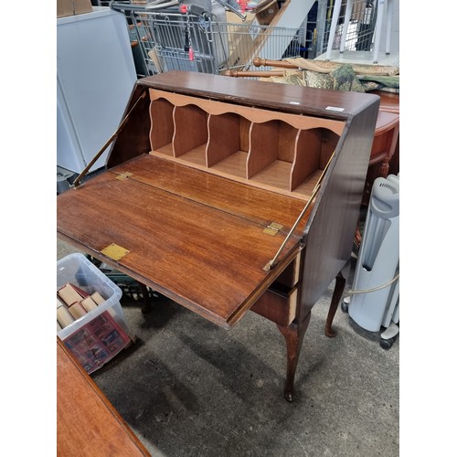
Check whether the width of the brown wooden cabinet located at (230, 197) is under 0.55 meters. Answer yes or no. no
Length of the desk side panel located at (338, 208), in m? roughly 0.64 meters
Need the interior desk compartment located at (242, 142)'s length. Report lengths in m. roughly 0.58 meters
